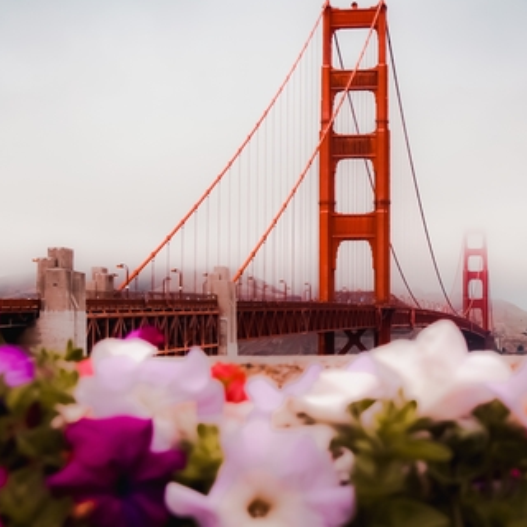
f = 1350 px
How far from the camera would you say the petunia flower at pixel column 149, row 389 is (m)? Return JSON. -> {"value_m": 0.703}
